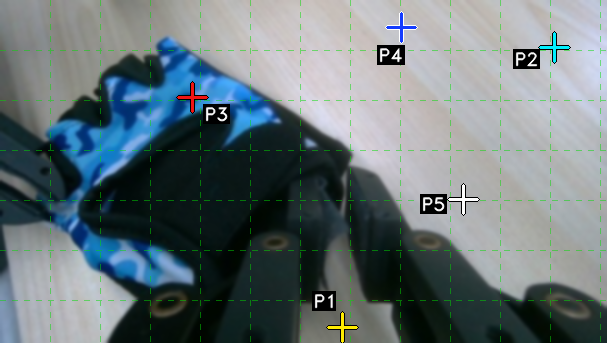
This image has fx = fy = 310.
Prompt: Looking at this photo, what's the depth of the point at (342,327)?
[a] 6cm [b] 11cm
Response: [b] 11cm

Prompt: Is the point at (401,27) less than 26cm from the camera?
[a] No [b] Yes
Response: [b] Yes

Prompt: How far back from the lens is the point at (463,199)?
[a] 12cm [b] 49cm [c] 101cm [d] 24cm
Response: [a] 12cm

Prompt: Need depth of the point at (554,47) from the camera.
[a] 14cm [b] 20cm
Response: [a] 14cm

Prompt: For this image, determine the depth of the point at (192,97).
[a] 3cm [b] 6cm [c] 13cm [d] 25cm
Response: [c] 13cm

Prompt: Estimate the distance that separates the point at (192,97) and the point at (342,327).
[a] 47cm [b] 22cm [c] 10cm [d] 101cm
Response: [c] 10cm

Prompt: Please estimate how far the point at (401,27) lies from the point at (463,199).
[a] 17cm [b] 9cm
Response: [b] 9cm

